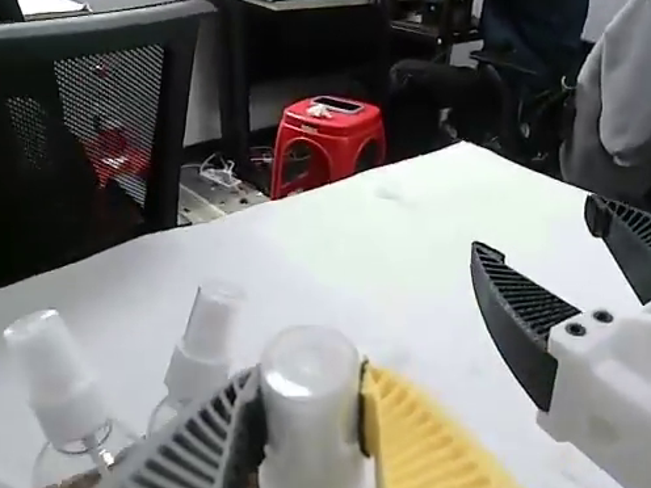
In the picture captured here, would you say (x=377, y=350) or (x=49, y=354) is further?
(x=377, y=350)

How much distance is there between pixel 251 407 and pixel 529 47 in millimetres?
1822

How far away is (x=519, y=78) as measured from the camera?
173.8 cm

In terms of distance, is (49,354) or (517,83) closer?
(49,354)

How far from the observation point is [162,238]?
53.0 cm

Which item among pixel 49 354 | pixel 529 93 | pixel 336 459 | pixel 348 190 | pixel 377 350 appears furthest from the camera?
pixel 529 93

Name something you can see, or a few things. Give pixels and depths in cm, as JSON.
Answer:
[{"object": "red stool", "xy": [334, 139], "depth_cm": 170.9}]

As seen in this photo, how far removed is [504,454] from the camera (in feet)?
1.108

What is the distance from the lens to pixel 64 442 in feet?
0.677

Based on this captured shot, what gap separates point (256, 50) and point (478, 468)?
7.295ft

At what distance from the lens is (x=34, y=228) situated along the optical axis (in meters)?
0.556

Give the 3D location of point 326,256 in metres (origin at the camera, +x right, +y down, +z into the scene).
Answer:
(0.001, 0.011, 0.521)

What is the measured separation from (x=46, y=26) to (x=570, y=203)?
512 mm

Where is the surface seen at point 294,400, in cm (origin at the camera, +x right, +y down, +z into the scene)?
(-0.6, 3.1, 11.6)

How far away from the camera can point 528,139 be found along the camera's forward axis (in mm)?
1780

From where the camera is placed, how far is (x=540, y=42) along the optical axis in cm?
170.9

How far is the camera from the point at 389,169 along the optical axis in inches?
27.22

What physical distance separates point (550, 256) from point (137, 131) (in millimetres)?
405
